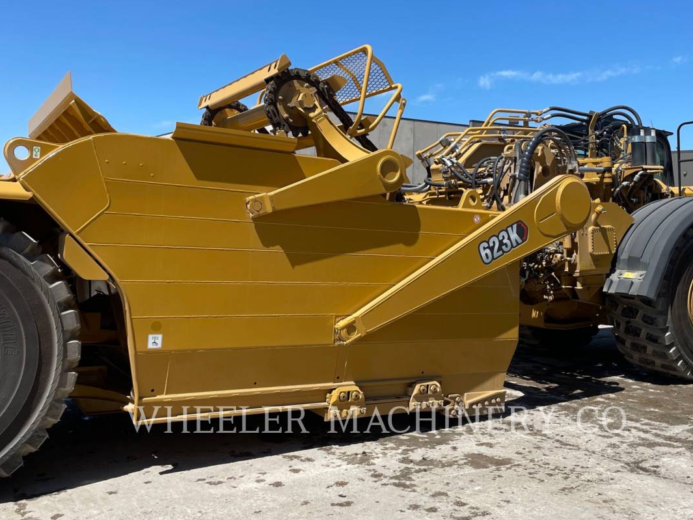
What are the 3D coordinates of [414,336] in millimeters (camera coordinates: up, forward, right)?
(-482, 4434, 434)

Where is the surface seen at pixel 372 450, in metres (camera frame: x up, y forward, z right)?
(-1.15, 4.27, 0.16)

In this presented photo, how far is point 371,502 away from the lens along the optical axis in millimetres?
3432

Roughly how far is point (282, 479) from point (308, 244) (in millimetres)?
1286

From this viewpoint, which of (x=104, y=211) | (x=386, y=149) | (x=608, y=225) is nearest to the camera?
(x=104, y=211)

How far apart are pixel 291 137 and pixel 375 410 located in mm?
1751

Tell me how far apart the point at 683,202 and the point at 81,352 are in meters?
4.92

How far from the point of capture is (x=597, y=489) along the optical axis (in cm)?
364

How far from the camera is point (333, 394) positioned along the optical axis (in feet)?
13.6

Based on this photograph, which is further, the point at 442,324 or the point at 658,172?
the point at 658,172

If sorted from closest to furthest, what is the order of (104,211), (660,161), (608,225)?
(104,211) → (608,225) → (660,161)

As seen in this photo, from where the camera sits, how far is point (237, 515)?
3267 mm

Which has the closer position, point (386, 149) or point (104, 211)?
point (104, 211)

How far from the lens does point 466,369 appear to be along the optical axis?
4.68 metres

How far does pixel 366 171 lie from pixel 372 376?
1.27 meters

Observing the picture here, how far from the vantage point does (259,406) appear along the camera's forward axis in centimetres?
396

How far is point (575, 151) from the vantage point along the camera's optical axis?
6.40 metres

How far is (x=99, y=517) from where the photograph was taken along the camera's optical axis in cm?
322

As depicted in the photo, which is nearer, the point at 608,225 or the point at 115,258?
the point at 115,258

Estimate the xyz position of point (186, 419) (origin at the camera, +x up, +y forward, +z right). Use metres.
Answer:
(-0.84, 3.72, -0.84)

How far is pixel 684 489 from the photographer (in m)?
3.64

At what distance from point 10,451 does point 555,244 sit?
417 cm

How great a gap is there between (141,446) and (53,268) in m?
1.38
